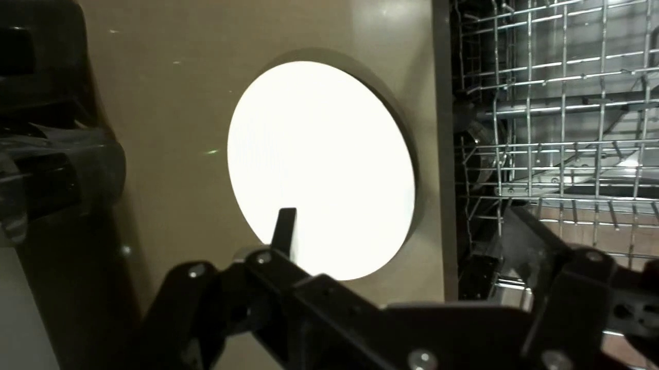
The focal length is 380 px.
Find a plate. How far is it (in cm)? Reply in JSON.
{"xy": [324, 154], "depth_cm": 33.2}
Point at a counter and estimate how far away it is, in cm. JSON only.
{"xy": [164, 77], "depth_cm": 43.9}
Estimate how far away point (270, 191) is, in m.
0.377
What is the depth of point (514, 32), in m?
0.546
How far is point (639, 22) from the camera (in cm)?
47.8
